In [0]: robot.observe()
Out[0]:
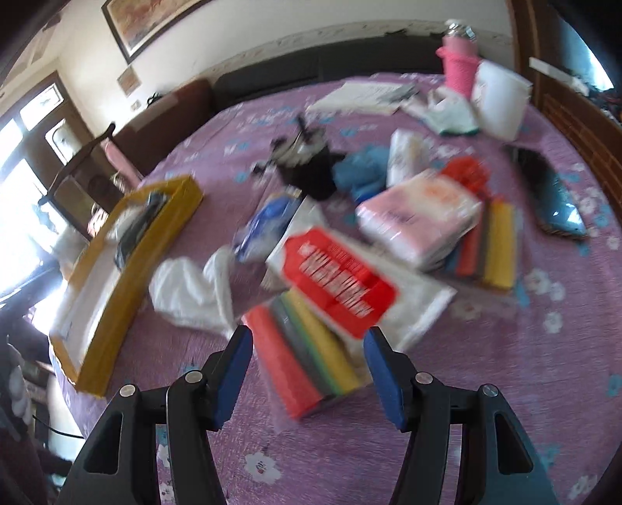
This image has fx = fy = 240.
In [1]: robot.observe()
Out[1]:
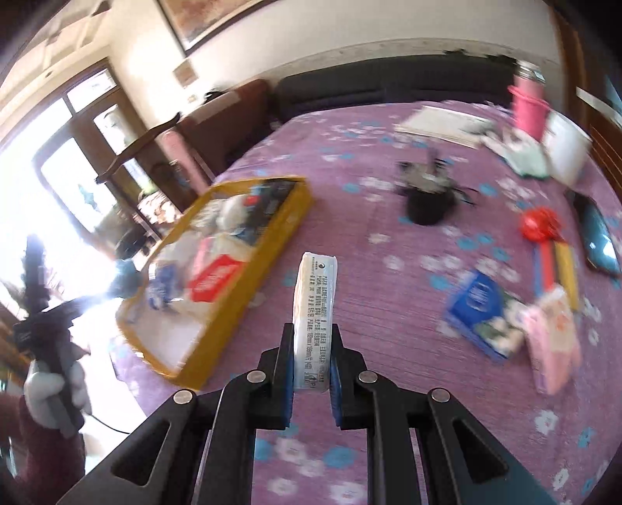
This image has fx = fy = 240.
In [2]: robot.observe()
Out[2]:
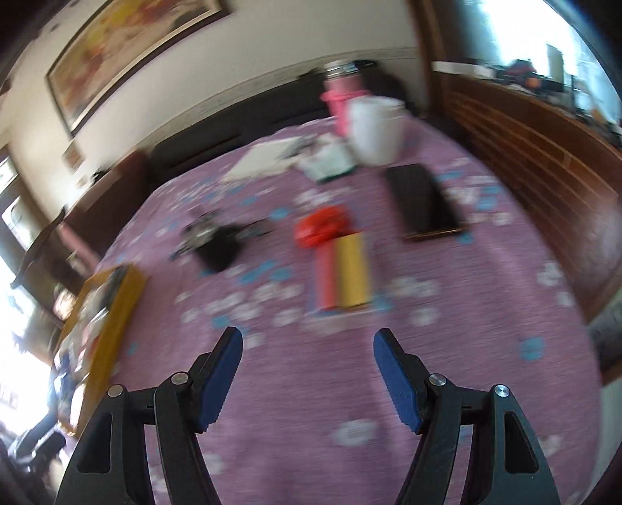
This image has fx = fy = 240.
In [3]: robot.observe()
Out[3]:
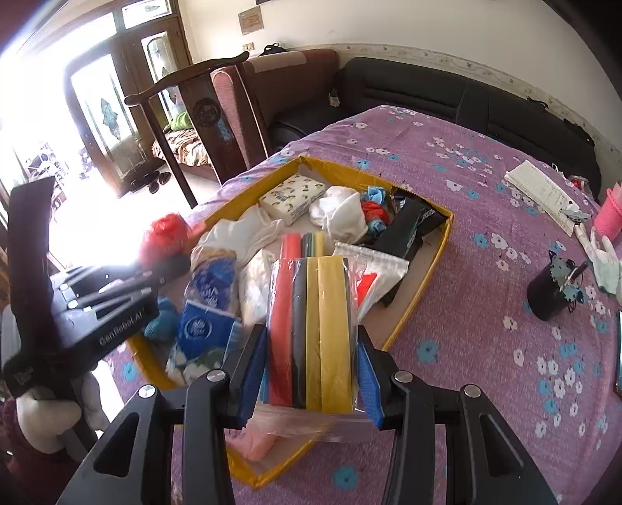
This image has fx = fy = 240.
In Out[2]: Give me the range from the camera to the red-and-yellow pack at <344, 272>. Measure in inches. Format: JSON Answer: {"answer_in": 8.6}
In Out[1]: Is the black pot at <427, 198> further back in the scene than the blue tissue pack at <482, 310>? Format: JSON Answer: {"answer": true}
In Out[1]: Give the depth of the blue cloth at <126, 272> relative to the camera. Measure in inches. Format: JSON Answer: {"answer_in": 8.4}
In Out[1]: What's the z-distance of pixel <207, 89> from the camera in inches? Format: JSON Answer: {"answer_in": 69.2}
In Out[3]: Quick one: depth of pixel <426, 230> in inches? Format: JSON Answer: {"answer_in": 9.0}
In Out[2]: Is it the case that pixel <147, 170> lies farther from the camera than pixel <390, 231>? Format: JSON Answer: {"answer": true}
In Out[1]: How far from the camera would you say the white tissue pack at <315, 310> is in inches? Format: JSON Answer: {"answer_in": 3.8}
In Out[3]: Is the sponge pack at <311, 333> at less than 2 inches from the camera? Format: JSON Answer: {"answer": false}
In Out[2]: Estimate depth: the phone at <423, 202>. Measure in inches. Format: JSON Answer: {"answer_in": 10.4}
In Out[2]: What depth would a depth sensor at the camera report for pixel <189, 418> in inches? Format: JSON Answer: {"answer_in": 2.3}
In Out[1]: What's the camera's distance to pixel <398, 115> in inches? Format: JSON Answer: {"answer_in": 19.2}
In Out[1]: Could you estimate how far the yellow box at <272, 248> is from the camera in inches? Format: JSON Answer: {"answer_in": 11.4}
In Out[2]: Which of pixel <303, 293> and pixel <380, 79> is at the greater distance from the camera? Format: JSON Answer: {"answer": "pixel <380, 79>"}
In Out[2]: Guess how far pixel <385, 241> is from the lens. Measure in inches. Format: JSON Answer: {"answer_in": 10.0}
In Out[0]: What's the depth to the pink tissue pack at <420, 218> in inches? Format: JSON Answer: {"answer_in": 5.1}
